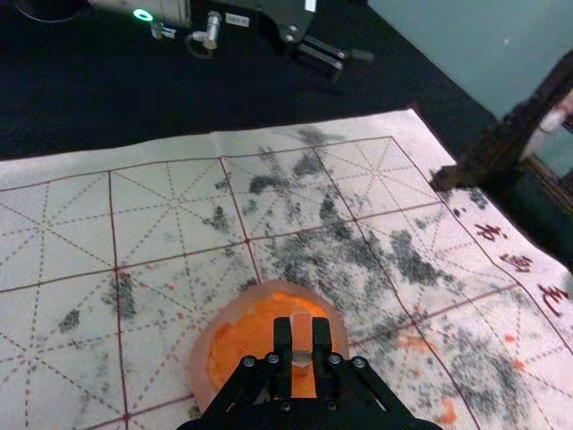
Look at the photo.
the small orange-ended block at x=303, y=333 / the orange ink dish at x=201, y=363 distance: 87 mm
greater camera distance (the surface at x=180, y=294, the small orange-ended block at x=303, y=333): the surface at x=180, y=294
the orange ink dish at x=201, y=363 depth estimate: 206 mm
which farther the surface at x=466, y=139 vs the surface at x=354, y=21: the surface at x=354, y=21
